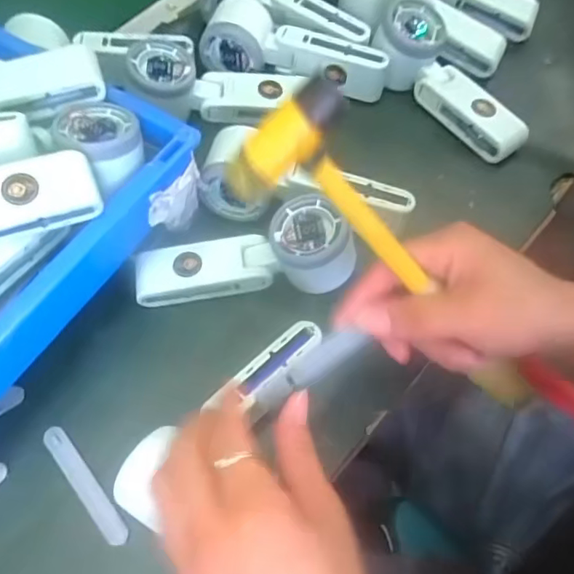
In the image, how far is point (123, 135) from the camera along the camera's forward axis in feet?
1.245

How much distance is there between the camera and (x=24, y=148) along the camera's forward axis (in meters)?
0.364

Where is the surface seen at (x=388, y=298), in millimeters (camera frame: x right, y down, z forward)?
(57, 8, 314)

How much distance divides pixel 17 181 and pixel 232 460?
0.709 ft

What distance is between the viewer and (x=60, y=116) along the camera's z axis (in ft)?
1.286

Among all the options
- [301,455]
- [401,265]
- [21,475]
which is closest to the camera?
[301,455]

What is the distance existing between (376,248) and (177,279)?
16.8 cm

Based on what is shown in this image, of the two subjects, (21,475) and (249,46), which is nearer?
(21,475)

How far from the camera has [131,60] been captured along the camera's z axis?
0.468 metres

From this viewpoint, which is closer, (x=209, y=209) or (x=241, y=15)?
(x=209, y=209)

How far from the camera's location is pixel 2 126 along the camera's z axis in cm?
35.4

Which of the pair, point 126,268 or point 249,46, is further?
point 249,46

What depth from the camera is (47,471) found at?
1.184 ft

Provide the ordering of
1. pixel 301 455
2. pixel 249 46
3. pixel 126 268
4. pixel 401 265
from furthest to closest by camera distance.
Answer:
1. pixel 249 46
2. pixel 126 268
3. pixel 401 265
4. pixel 301 455

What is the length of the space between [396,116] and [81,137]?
0.282 metres

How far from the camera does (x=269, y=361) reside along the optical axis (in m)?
0.356

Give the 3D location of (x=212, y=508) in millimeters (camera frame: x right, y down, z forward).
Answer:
(-33, 98, 230)

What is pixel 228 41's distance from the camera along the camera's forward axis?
19.73 inches

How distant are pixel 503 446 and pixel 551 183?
253 mm

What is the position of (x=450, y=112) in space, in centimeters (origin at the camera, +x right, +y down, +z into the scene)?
(14.1, -14.8, 49.6)

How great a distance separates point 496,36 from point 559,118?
9.9 cm

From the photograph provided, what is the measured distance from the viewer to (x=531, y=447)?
52.9cm

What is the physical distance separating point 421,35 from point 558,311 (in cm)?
30.4
